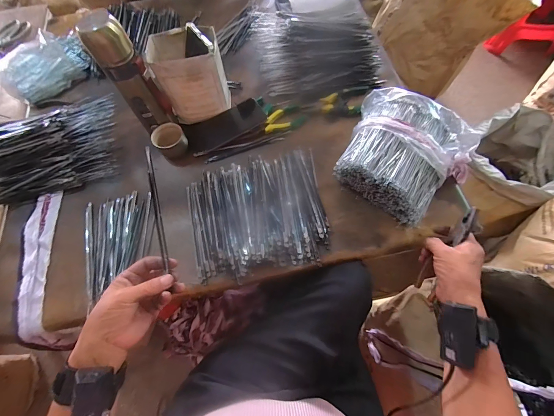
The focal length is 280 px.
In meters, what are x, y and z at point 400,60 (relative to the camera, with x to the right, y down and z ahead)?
(0.465, -0.553, 1.038)

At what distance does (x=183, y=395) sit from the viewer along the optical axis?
0.41m

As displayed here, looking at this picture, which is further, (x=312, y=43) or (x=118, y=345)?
(x=312, y=43)

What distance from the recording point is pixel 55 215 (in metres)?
0.55

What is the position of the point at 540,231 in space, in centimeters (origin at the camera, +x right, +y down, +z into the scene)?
(59.6, 5.3, 62.5)

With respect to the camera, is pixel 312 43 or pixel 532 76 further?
pixel 532 76

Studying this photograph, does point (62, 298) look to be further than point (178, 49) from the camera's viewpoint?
No

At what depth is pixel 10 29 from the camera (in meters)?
0.78

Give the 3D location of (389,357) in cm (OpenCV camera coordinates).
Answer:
(28.3, 37.6, 69.6)

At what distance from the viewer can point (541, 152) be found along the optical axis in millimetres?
834

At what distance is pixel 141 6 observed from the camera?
75.0 centimetres

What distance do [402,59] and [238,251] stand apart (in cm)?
99.5

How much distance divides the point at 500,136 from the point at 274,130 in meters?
0.81

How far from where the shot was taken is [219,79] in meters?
0.52

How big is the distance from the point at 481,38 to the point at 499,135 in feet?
1.00

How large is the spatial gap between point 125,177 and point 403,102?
0.56 m

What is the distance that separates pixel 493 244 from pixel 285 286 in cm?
75.3

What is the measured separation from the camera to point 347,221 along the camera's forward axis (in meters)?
0.52

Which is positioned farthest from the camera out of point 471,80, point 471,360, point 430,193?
point 471,80

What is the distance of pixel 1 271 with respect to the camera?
505 mm

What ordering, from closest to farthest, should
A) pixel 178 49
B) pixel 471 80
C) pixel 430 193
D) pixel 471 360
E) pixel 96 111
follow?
pixel 471 360, pixel 430 193, pixel 178 49, pixel 96 111, pixel 471 80

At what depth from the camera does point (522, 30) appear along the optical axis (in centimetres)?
141.8

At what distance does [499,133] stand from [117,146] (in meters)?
1.12
